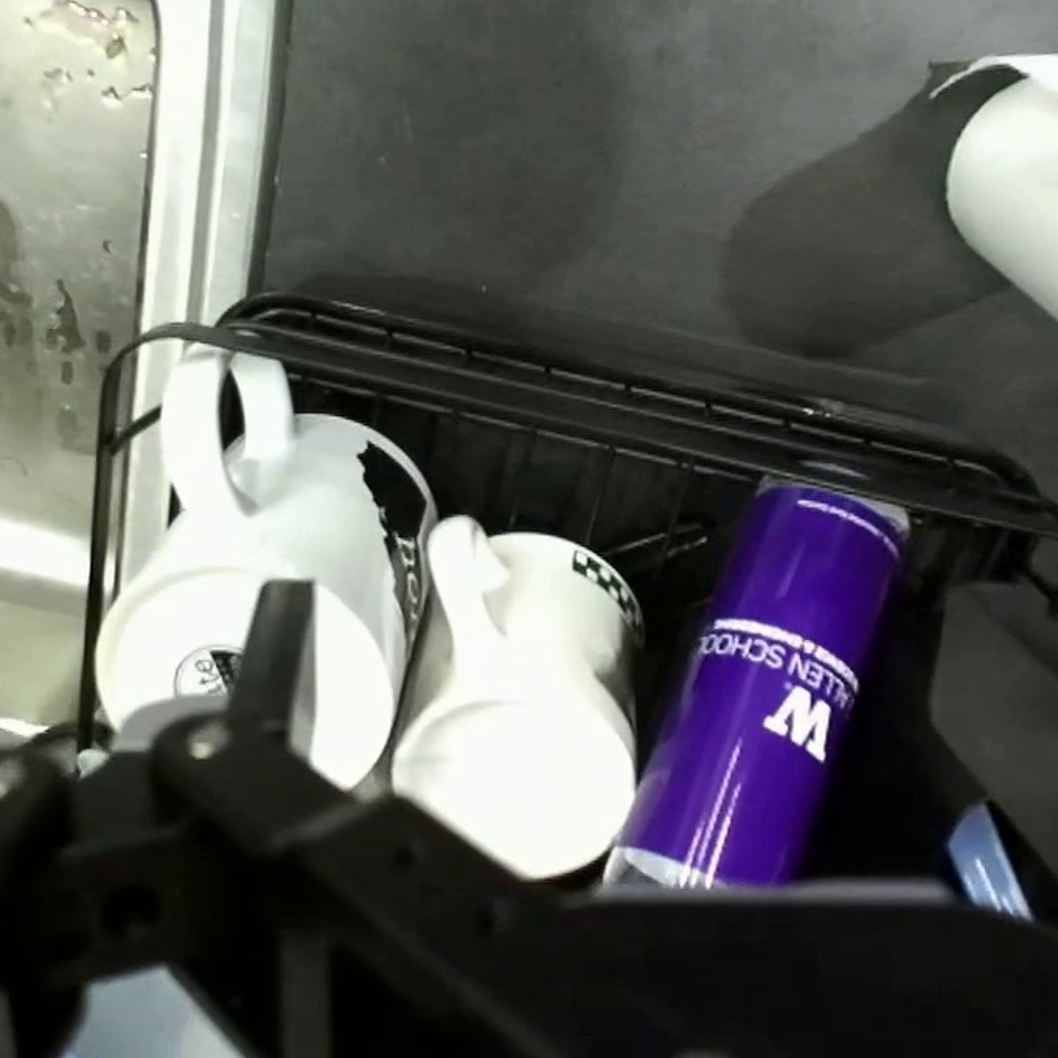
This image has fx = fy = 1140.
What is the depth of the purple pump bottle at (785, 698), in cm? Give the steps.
Physical size ≈ 4.5 cm
Edges: (688, 661), (846, 722)
Apparent size = √((846 − 688)² + (722 − 661)²) = 169 px
Distance = focal length × physical size / apparent size = 1140 × 4.5 / 169 = 30.4 cm
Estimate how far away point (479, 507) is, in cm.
42.1
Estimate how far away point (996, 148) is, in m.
0.337
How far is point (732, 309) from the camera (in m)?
0.405
